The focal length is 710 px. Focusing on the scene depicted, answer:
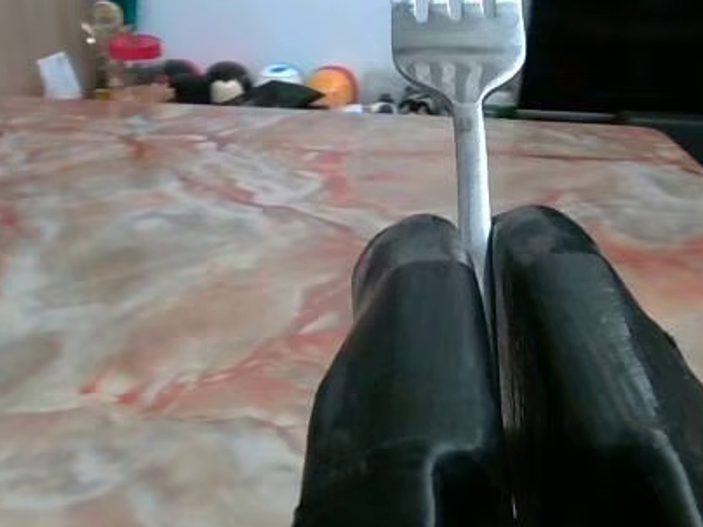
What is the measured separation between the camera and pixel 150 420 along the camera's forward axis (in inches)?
12.86

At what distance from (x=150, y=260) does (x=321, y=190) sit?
7.12 inches

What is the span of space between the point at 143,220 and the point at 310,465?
49.8 cm

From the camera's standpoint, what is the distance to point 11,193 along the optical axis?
0.586 meters

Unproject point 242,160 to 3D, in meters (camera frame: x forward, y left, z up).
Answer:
(0.681, 0.105, 0.099)

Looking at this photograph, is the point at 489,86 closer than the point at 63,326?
Yes

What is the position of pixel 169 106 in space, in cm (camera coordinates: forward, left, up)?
(86.9, 22.5, 19.3)

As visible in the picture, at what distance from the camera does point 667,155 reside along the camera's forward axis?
0.748 metres

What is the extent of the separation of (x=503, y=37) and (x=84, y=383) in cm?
29.8

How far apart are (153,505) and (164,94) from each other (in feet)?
3.683

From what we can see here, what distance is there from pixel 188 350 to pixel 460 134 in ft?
0.961

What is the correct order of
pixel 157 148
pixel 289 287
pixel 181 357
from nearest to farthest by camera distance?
pixel 181 357 → pixel 289 287 → pixel 157 148

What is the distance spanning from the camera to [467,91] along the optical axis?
0.115 metres

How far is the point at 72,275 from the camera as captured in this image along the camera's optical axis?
0.454 metres

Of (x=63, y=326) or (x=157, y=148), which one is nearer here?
(x=63, y=326)

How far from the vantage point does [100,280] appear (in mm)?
450

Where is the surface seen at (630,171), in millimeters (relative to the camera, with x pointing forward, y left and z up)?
(689, -279, 92)

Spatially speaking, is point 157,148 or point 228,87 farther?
point 228,87

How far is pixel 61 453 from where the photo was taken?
1.007 feet

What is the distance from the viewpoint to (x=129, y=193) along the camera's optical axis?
0.589 metres

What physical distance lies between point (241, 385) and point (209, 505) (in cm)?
8.0

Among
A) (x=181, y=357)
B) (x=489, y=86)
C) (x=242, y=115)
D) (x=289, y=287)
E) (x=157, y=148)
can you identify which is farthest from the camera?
(x=242, y=115)

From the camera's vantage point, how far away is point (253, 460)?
0.997 feet
